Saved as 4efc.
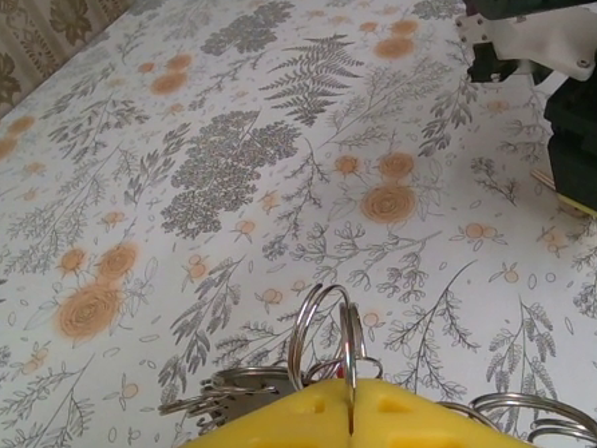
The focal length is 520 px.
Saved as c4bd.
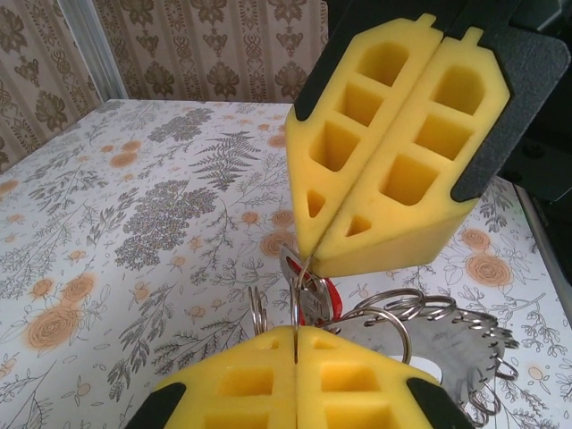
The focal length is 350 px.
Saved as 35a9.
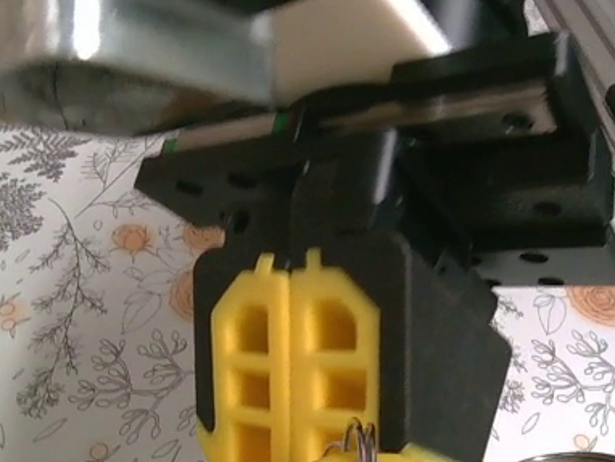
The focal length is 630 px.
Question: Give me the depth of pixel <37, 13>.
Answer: 7.4 cm

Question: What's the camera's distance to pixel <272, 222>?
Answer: 13.2 cm

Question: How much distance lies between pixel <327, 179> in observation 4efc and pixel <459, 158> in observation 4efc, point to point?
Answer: 10.3 cm

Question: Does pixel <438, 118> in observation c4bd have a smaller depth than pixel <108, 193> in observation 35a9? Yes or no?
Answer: yes

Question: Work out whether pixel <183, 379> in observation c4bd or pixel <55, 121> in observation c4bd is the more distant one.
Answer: pixel <55, 121> in observation c4bd

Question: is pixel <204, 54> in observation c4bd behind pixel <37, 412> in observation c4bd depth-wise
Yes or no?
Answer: yes

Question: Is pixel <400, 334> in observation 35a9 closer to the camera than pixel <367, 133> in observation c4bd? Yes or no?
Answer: no

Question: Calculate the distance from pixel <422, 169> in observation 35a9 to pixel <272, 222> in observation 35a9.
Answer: 3.3 cm

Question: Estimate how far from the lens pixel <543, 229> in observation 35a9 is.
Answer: 13.5 cm

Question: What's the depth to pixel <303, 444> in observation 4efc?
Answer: 7.2 cm

